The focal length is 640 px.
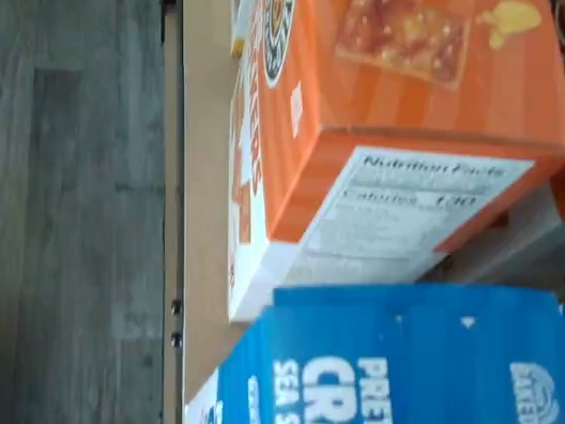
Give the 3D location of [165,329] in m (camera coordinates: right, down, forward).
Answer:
(-0.179, 0.179, 0.984)

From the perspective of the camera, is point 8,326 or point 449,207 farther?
point 8,326

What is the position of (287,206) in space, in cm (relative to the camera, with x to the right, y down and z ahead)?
(0.1, -0.2, 19.8)

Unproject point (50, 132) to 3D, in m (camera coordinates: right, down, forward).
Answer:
(-0.404, -0.139, 1.144)

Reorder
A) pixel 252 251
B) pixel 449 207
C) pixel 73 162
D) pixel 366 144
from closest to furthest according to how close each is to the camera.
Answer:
pixel 366 144
pixel 449 207
pixel 252 251
pixel 73 162

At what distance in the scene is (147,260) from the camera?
1.085m

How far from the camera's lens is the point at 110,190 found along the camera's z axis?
3.680ft

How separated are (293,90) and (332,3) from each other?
26 millimetres

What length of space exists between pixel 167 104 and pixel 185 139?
0.781 metres

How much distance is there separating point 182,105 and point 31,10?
97.5cm

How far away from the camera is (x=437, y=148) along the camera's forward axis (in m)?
0.163

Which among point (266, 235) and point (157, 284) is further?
point (157, 284)

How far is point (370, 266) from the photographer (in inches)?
9.67

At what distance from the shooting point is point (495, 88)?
0.165 m

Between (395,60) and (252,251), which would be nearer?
(395,60)

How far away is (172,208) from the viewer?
1059 mm

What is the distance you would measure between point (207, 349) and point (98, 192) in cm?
83.6

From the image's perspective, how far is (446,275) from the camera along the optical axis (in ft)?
1.109

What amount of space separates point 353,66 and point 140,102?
1091mm

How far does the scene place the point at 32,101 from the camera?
1162mm

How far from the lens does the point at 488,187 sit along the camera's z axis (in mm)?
183

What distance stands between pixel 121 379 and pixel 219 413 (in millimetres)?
859

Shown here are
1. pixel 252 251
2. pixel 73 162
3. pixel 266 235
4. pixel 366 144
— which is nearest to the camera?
pixel 366 144
